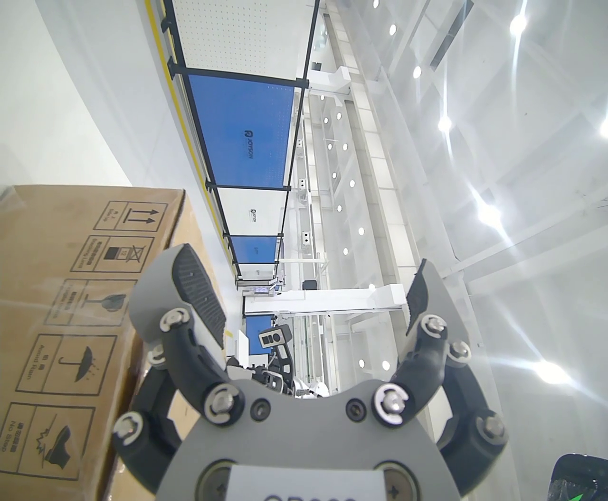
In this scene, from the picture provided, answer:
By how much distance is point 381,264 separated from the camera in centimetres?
864.7

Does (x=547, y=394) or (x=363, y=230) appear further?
(x=363, y=230)

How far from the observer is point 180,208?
202 millimetres

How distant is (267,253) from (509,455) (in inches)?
252.13

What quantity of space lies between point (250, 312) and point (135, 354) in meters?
7.626

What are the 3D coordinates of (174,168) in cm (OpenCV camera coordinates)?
(-122.9, -74.4, 201.5)

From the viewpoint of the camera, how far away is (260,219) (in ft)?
12.762

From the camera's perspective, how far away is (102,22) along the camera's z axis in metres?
0.954

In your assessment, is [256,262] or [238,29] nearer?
[238,29]

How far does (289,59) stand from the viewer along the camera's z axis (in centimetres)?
180.1

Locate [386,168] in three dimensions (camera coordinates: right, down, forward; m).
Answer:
(3.086, -3.268, 9.021)

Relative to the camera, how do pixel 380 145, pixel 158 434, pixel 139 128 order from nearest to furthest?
1. pixel 158 434
2. pixel 139 128
3. pixel 380 145

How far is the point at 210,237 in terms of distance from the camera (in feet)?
11.105

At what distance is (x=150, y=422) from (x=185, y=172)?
267.2cm

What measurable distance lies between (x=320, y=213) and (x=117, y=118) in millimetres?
9162

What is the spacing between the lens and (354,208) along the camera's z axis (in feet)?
32.382

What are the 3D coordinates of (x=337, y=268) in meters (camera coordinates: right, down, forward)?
(1.174, 0.784, 9.646)

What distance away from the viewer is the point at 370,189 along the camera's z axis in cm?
946.5

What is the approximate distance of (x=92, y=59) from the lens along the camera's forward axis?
0.928 metres

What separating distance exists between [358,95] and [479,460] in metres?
12.030

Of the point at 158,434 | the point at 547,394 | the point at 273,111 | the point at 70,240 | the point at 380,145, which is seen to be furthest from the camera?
the point at 380,145

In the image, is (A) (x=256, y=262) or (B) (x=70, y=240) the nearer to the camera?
(B) (x=70, y=240)

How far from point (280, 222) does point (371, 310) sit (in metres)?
5.535
